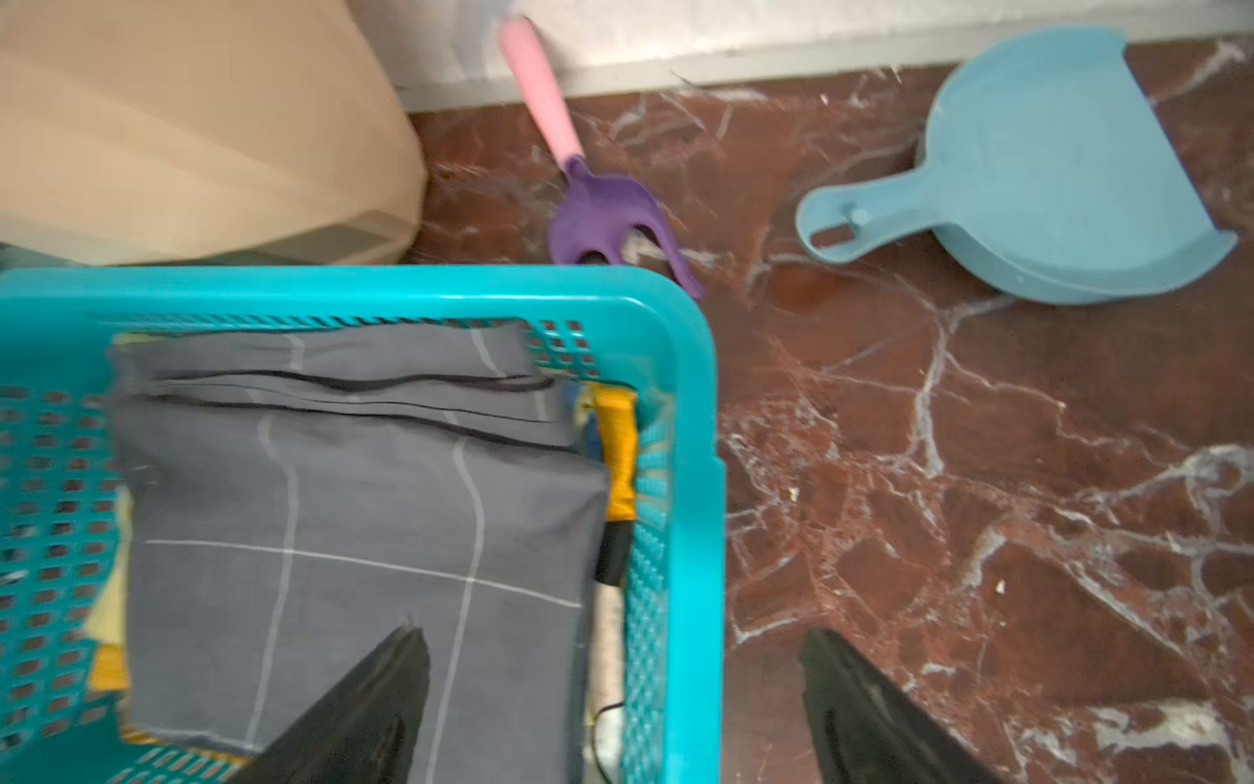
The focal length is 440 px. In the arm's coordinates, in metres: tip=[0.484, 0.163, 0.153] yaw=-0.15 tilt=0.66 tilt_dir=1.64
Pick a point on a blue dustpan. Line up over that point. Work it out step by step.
Blue dustpan: at (1058, 170)
Spot straight below the gripper: (648, 576)
Gap right in the image ~ 0.213 m
Gap up in the image ~ 0.186 m
Image right, in the arm's axes = (cos(yaw), sin(yaw)) = (cos(-0.15), sin(-0.15)) = (0.989, -0.149)
Image up, in the arm's axes = (-sin(yaw), cos(yaw)) = (0.149, 0.989)
Move = gap right * image right + gap up * image up = 0.213 * (0.989, -0.149) + 0.186 * (0.149, 0.989) = (0.238, 0.152) m
Goal = tip + move = (0.484, 0.163) + (0.238, 0.152) = (0.722, 0.315) m
Length of the move = sqrt(0.238**2 + 0.152**2) = 0.282 m
Lined up before moving (within 0.02 m)? 0.282 >= 0.02, so no
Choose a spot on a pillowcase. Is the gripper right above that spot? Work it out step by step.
Pillowcase: at (340, 530)
Spot straight below the gripper: (648, 576)
Gap right in the image ~ -0.148 m
Gap up in the image ~ 0.009 m
Image right, in the arm's axes = (cos(yaw), sin(yaw)) = (cos(-0.15), sin(-0.15)) = (0.989, -0.149)
Image up, in the arm's axes = (-sin(yaw), cos(yaw)) = (0.149, 0.989)
Move = gap right * image right + gap up * image up = -0.148 * (0.989, -0.149) + 0.009 * (0.149, 0.989) = (-0.145, 0.031) m
Goal = tip + move = (0.484, 0.163) + (-0.145, 0.031) = (0.339, 0.194) m
Length of the move = sqrt((-0.145)**2 + 0.031**2) = 0.148 m
Lined up (within 0.02 m)? 0.148 >= 0.02, so no
